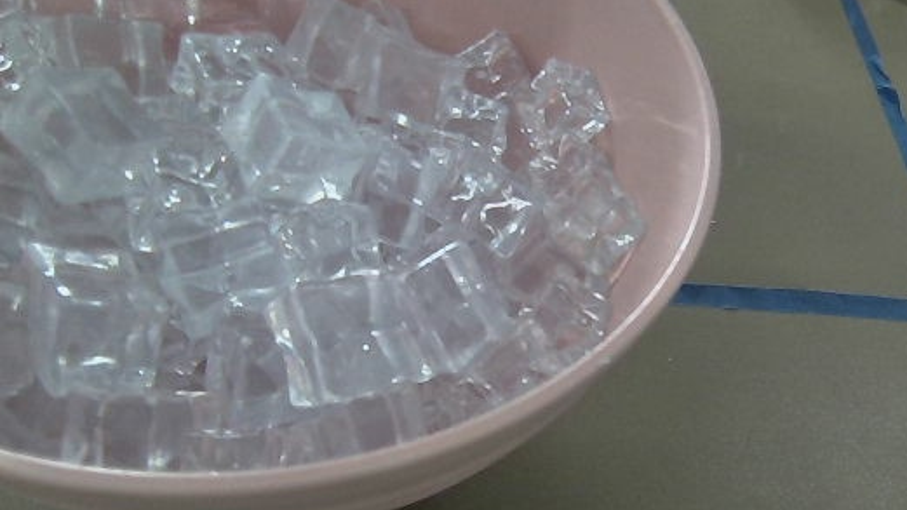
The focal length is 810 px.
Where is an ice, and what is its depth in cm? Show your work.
Location: (75, 122)
Endpoints: (35, 73), (126, 185)
Apparent span = √((126 − 35)² + (185 − 73)²) = 144 px
Actual span ≈ 3.3 cm
Depth = focal length × actual span ÷ apparent span = 810 × 3.3 ÷ 144 = 18.6 cm
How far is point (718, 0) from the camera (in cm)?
38.6
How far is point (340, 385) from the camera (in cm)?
16.6
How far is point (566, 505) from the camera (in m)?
0.235
